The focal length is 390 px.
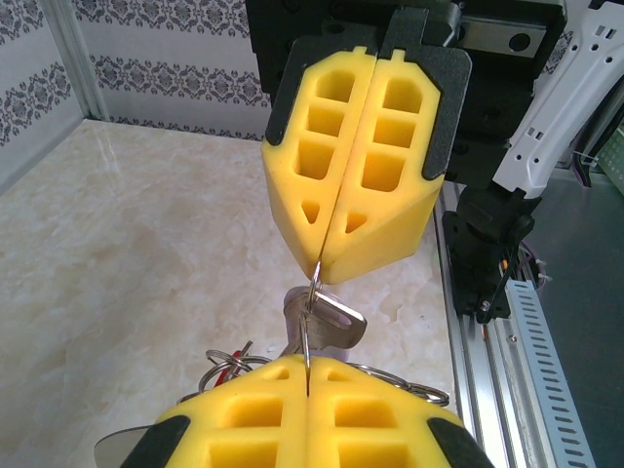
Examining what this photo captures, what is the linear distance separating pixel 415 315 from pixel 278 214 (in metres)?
0.43

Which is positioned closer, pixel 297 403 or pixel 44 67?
pixel 297 403

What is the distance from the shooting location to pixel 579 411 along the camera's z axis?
1.381 feet

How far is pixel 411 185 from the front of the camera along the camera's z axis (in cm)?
9.9

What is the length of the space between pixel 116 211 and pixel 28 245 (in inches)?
4.98

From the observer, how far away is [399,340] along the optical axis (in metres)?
0.47

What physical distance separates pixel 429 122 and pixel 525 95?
5.5cm

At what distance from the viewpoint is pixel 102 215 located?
596mm

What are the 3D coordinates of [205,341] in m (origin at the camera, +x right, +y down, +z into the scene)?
(-0.119, 0.124, 0.456)

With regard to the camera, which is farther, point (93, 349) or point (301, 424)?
point (93, 349)

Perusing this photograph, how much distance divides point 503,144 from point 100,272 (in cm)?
52.3

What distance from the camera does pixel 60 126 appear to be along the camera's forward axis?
0.78 m

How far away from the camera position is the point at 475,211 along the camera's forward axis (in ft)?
1.58

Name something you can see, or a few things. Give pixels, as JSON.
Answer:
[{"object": "keyring", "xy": [308, 340]}]

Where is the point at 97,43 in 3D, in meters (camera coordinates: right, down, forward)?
(-0.412, -0.385, 0.753)

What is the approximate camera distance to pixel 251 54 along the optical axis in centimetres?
72.2

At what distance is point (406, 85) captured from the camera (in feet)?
0.35

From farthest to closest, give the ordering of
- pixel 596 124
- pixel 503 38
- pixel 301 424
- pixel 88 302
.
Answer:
1. pixel 596 124
2. pixel 88 302
3. pixel 503 38
4. pixel 301 424
